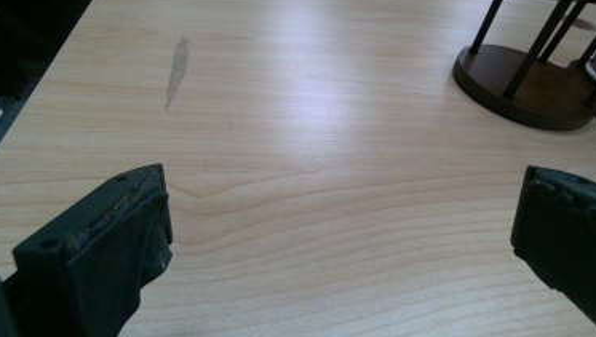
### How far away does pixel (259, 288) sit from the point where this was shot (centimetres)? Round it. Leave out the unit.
13

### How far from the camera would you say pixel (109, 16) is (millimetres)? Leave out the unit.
271

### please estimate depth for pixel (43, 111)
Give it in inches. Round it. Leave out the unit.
7

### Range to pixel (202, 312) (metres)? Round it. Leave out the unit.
0.12

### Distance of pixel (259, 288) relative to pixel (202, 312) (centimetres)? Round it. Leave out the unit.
2

